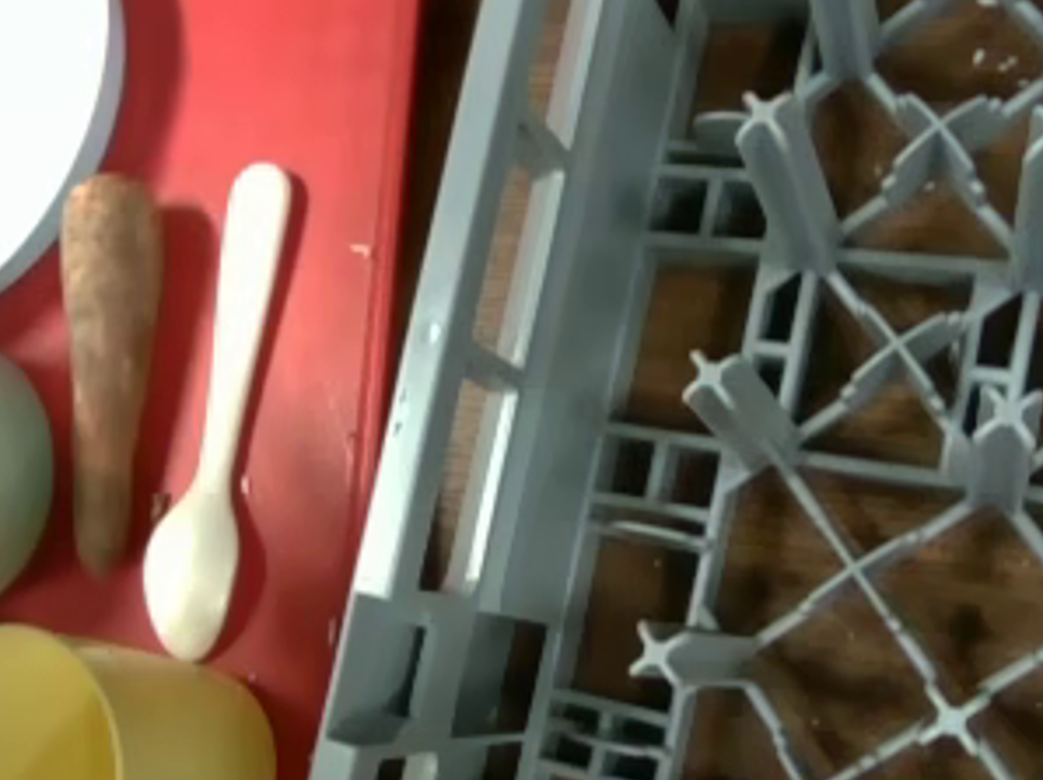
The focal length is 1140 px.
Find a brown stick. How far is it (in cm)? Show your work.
Location: (113, 232)
Endpoints: (110, 176), (110, 568)
Span in pixels = 568 - 176 = 392 px
Actual span ≈ 12.3 cm
Distance from the camera = focal length · actual span / span in pixels = 1140 · 12.3 / 392 = 35.8 cm
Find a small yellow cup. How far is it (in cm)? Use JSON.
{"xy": [82, 750], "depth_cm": 31.8}
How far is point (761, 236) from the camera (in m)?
0.298
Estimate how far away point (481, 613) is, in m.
0.261
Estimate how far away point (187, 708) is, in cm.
30.0
